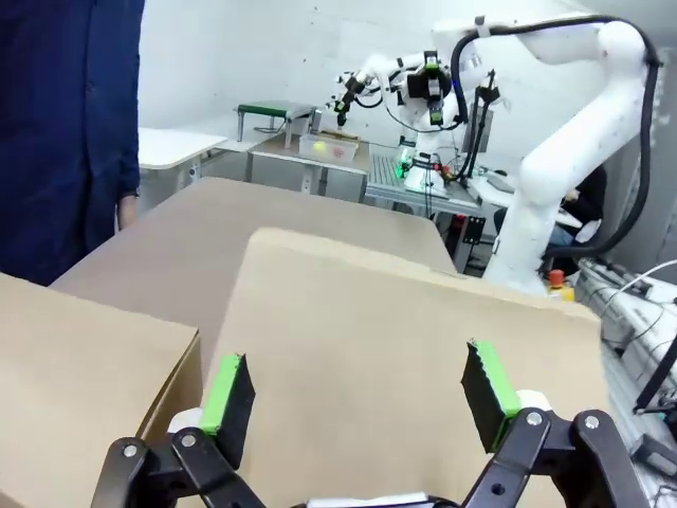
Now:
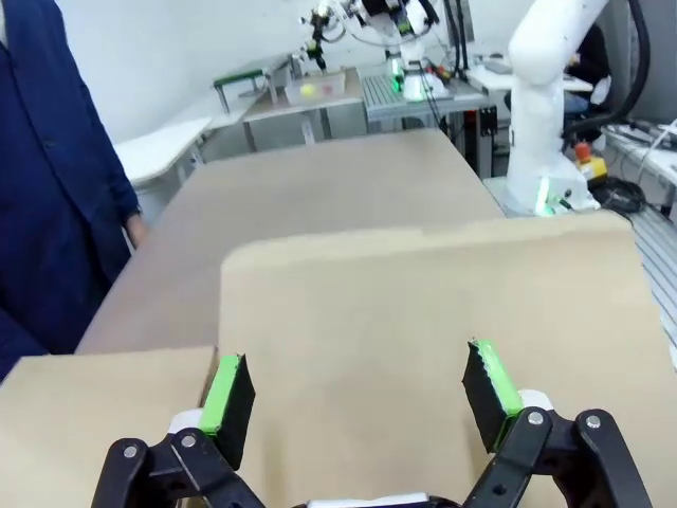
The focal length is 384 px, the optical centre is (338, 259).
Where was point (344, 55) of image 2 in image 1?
[362, 127]
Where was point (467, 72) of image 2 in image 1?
[468, 179]
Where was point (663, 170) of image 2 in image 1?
[627, 312]
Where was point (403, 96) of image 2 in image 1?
[404, 183]
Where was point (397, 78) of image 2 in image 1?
[403, 165]
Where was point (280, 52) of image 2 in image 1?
[304, 103]
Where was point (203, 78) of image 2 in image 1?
[226, 100]
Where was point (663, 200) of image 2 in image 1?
[619, 341]
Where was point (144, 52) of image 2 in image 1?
[184, 52]
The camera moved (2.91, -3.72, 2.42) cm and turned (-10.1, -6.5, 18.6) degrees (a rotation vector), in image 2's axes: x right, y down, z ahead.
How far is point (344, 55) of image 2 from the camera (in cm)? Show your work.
Same point in image 1: (362, 127)
Lens distortion: too large to triangulate
Depth by eye ≈ 267.0 cm
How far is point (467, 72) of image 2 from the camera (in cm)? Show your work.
Same point in image 1: (468, 179)
Lens distortion: too large to triangulate
Depth by eye ≈ 186.8 cm
